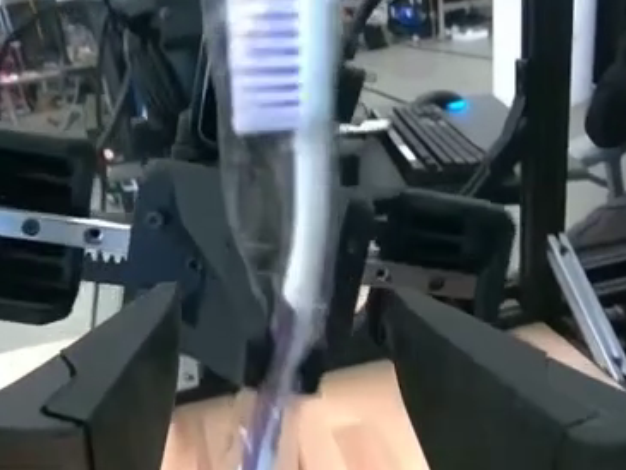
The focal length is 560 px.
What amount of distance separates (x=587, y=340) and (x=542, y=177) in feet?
0.62

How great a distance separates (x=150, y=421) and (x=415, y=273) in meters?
0.13

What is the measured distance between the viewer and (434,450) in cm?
9.2

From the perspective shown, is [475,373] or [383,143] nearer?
[475,373]

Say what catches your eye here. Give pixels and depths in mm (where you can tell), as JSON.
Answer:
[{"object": "table", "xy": [347, 443], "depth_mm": 558}, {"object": "clear wrapper", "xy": [280, 102]}]

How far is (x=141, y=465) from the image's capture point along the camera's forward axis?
0.258 ft

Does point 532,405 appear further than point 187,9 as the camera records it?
No

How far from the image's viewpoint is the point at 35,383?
6.4 cm

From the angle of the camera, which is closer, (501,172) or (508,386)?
(508,386)

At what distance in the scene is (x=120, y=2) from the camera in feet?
0.65

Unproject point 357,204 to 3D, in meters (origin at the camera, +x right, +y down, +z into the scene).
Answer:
(0.012, -0.009, 0.168)

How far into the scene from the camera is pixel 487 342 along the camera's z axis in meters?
0.09

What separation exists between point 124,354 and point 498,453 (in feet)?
0.16

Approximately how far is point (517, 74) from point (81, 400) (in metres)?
0.62

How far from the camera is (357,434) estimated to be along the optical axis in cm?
57.0

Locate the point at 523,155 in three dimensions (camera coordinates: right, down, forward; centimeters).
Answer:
(22.8, -8.9, 64.2)

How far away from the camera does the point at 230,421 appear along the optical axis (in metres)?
0.60

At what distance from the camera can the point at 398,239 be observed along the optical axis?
0.20 meters
